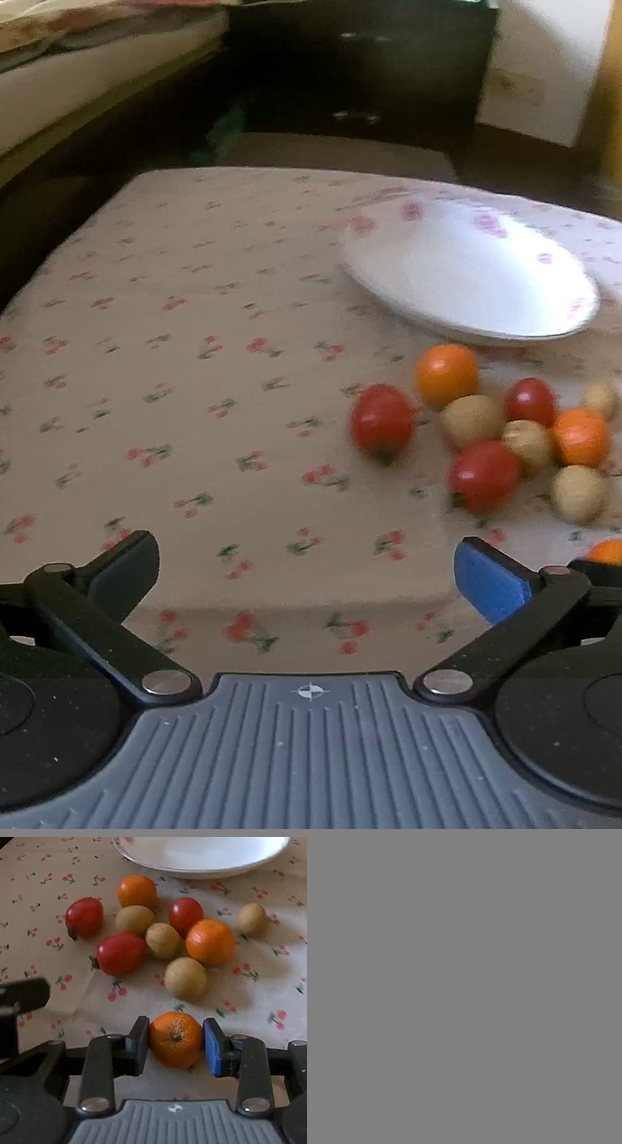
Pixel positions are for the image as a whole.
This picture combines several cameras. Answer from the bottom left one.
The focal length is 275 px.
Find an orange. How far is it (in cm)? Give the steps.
Position in the image: (176, 1039)
Edges: (176, 1011), (176, 1069)
Apparent size = 1069 − 1011 = 58 px
True size ≈ 3.0 cm
Distance = focal length × true size ÷ apparent size = 275 × 3.0 ÷ 58 = 14.2 cm
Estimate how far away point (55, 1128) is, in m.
0.045
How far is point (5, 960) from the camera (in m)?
0.221
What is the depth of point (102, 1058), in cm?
7.9
